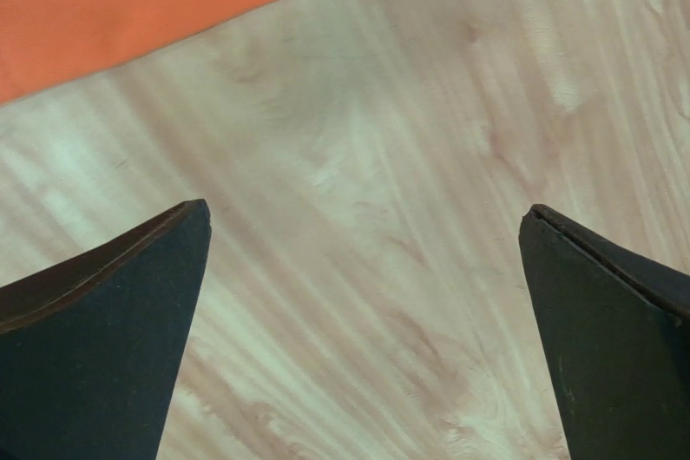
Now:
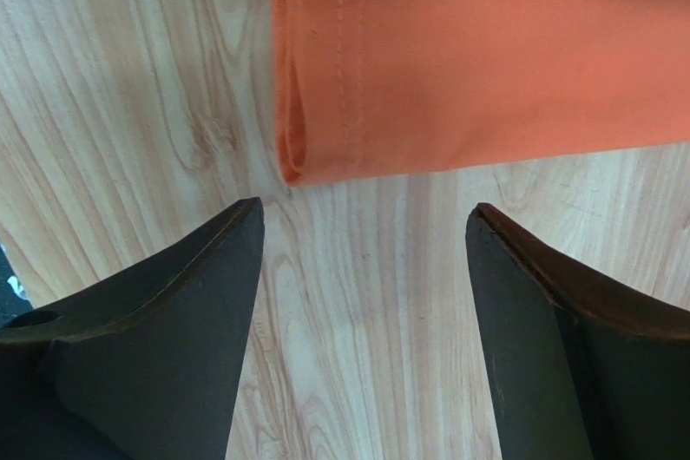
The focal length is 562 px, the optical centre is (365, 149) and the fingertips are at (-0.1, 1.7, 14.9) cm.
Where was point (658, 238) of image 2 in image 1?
[448, 60]
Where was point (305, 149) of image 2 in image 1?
out of view
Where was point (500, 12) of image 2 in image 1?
out of view
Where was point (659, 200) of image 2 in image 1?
[416, 22]
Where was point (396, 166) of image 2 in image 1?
[71, 70]
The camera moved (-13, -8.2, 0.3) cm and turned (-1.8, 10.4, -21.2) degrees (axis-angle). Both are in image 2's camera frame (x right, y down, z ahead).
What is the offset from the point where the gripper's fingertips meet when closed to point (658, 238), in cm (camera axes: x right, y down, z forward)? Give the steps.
Match in image 1: (448, 60)
Lens distortion: small
With the camera's turn undone = (448, 60) rotated by (1.8, -10.4, 21.2) degrees = (377, 61)
Parallax in x = 377 - 658 = -281 px
Pixels from centre = 377 - 365 = 12 px
Depth = (focal length * move right - pixels from centre * move ahead) / parallax = (562 * (-13) - 12 * 0.3) / (-281) = (-7306 - 3.6) / (-281) = -7309.6 / (-281) = 26.0 cm
Right of the camera = (x - centre x) * depth / focal length = (658 - 365) * 26.0 / 562 = 13.6 cm
Down from the camera = (y - centre y) * depth / focal length = (238 - 149) * 26.0 / 562 = 4.1 cm
Offset = (right, down, depth) - fingertips = (13.6, 4.1, 26.0) - (-0.1, 1.7, 14.9) = (13.7, 2.4, 11.1) cm
Is that point where the fingertips would close? no
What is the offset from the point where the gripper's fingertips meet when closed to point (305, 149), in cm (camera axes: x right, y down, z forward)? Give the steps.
Match in image 1: out of view, so can't triangulate
Depth: about 16.1 cm
Right of the camera = (x - centre x) * depth / focal length = (305 - 365) * 16.1 / 562 = -1.7 cm
Down from the camera = (y - centre y) * depth / focal length = (149 - 149) * 16.1 / 562 = 0.0 cm
Offset = (right, down, depth) - fingertips = (-1.7, 0.0, 16.1) - (-0.1, 1.7, 14.9) = (-1.6, -1.7, 1.2) cm
Is that point where the fingertips would close? no
